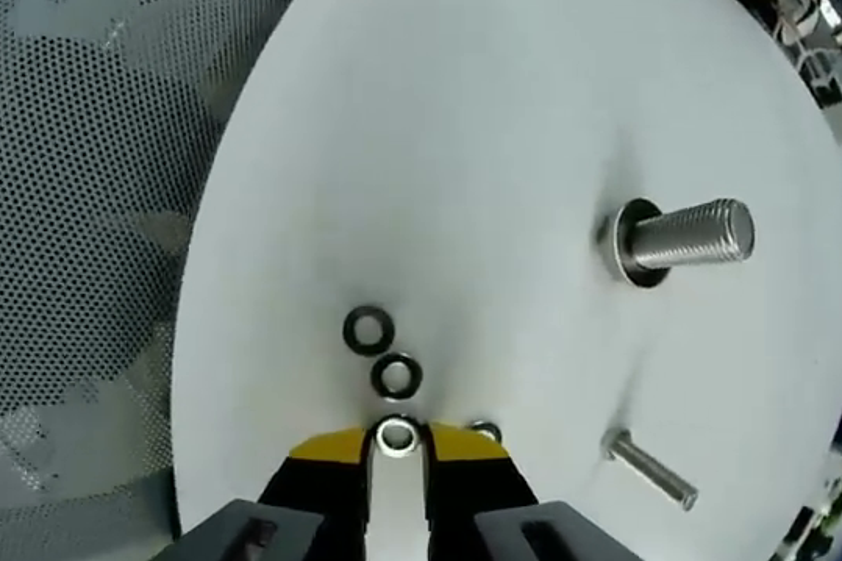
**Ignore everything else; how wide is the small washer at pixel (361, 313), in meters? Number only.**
0.019

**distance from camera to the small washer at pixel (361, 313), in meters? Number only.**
0.122

